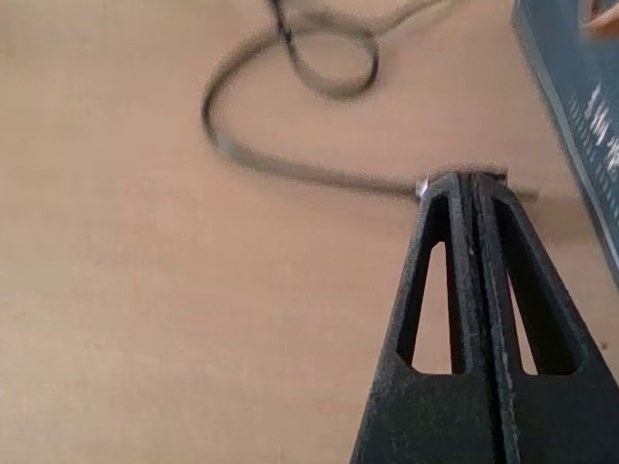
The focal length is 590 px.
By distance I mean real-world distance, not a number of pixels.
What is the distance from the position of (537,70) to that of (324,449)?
24.6 cm

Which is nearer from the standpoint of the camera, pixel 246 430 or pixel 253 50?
pixel 246 430

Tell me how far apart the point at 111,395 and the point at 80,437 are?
0.02 m

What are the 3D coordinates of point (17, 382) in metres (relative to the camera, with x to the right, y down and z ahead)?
(-0.111, 0.058, 0.255)

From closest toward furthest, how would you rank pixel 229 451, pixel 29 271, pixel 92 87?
pixel 229 451 < pixel 29 271 < pixel 92 87

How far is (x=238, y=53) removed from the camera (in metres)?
0.37

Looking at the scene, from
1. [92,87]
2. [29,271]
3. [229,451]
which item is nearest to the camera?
[229,451]

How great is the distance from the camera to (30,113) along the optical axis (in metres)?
0.35

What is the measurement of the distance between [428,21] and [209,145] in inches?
6.57

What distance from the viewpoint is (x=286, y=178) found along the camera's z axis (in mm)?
310

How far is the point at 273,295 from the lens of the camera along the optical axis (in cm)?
26.7

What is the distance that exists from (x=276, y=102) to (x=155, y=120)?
0.218 ft

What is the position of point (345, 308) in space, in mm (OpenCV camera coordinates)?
(16, 33, 258)

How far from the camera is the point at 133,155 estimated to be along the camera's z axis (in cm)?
32.7

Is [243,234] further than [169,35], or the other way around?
[169,35]

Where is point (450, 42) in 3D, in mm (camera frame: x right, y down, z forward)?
(90, -121, 363)

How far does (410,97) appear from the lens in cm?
33.8

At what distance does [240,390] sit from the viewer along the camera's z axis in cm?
24.1

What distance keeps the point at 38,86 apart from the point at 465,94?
0.25 metres

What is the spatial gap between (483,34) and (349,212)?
0.17 m

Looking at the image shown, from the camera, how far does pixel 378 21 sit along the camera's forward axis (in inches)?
14.99

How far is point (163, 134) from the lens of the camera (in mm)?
335

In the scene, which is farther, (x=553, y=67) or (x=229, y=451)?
(x=553, y=67)
